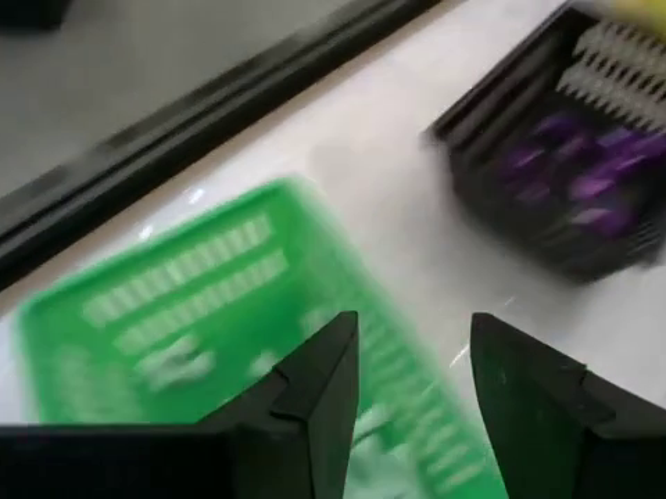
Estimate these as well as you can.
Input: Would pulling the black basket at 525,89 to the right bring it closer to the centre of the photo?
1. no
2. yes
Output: 1
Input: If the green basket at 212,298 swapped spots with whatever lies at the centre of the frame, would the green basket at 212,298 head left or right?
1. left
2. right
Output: 2
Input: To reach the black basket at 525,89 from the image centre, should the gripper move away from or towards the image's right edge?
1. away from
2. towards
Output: 2
